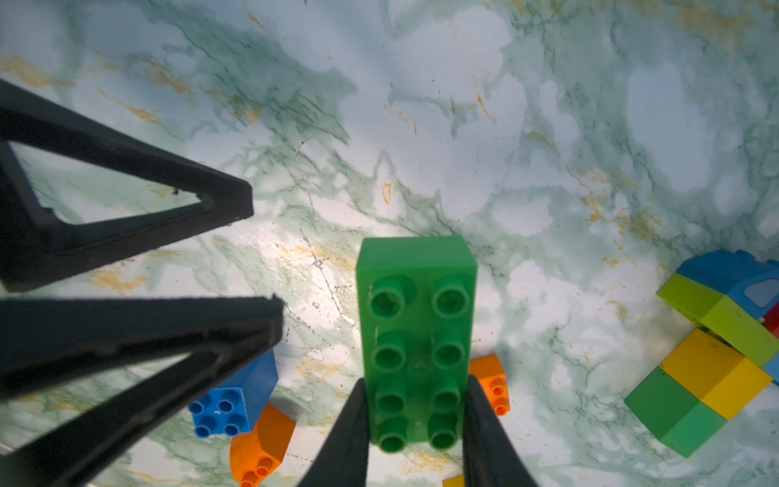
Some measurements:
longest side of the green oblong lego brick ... 6.3 centimetres
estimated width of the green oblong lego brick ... 3.0 centimetres
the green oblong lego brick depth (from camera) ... 7.6 centimetres
